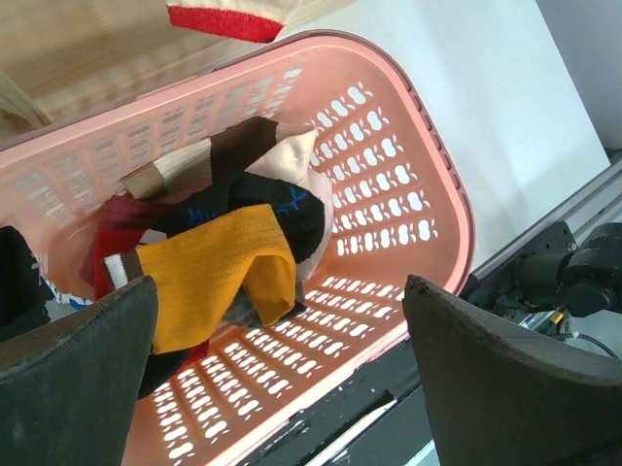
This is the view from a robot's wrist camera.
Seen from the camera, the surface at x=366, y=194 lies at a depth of 35.6 cm.
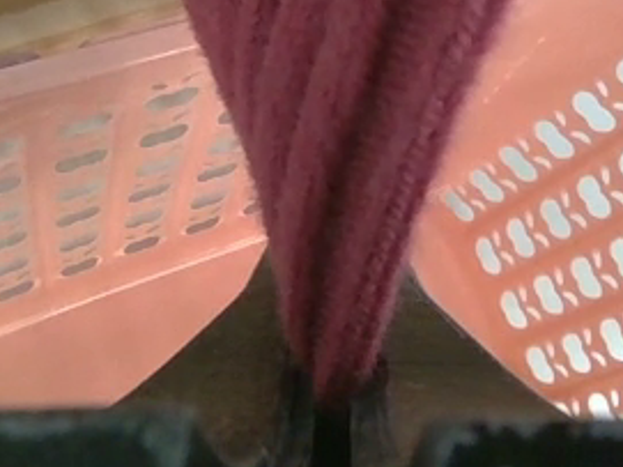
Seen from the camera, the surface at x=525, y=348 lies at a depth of 37.4 cm.
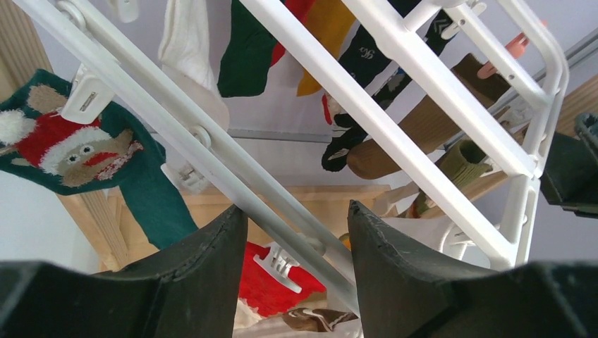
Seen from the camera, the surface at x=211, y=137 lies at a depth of 14.1 cm.
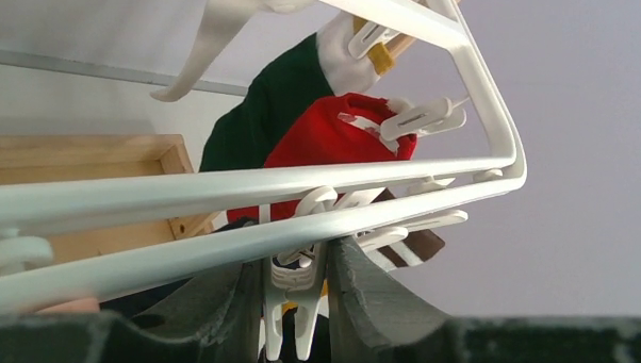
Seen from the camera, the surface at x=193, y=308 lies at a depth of 8.0 cm.
